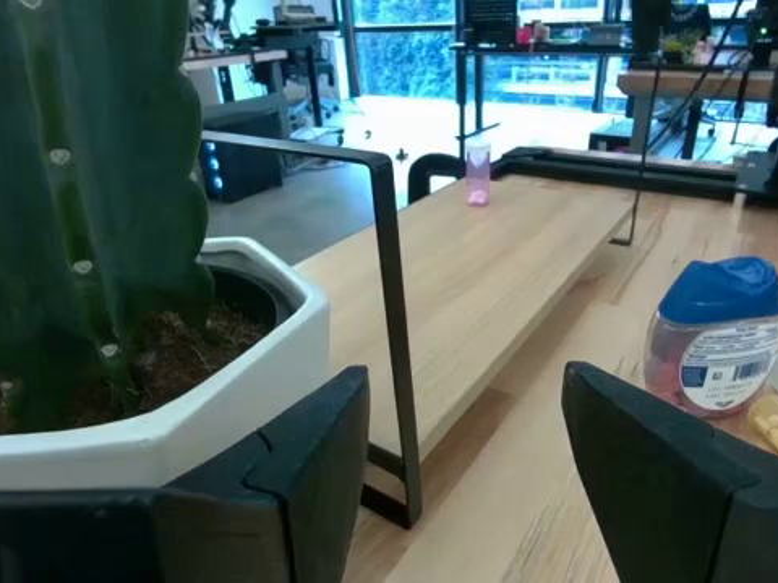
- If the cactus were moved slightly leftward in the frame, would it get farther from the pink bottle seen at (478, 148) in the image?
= yes
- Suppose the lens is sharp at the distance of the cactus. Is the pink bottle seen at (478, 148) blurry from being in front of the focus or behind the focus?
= behind the focus
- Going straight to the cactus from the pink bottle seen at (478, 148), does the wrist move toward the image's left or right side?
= left
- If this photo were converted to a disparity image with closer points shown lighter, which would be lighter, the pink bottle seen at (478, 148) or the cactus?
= the cactus
